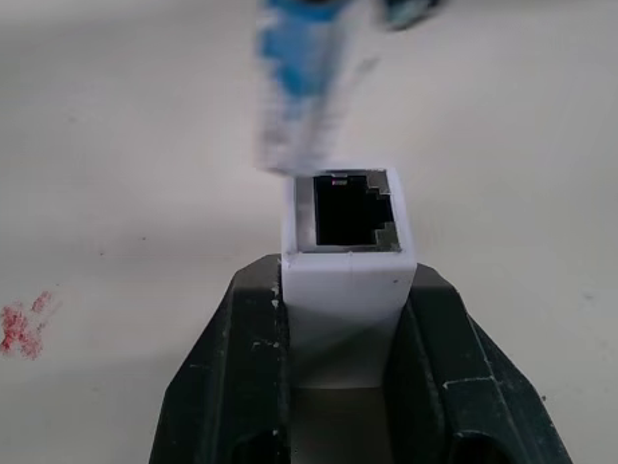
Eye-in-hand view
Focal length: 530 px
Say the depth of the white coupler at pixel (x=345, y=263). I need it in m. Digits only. 0.072
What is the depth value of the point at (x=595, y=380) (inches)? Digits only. 3.8
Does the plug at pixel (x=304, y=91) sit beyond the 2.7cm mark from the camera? Yes.
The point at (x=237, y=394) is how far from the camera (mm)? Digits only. 61
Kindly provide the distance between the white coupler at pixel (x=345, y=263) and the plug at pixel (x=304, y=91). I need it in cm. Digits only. 2.3
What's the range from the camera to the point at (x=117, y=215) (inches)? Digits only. 4.3
